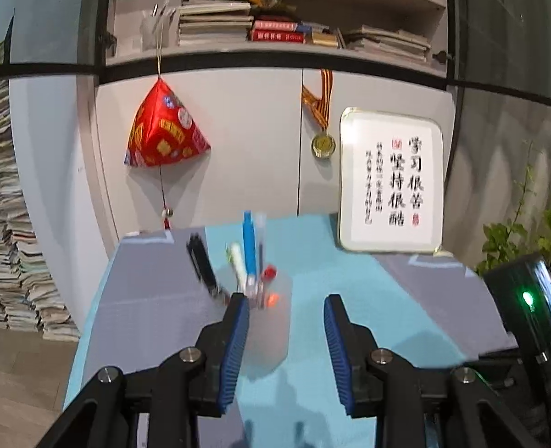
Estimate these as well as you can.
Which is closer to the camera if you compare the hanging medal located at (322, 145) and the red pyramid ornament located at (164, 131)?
The red pyramid ornament.
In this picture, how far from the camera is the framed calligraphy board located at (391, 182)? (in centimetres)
About 43.8 centimetres.
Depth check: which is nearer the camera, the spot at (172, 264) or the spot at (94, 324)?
The spot at (94, 324).
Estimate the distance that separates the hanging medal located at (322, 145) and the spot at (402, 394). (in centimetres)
About 69.7 centimetres.
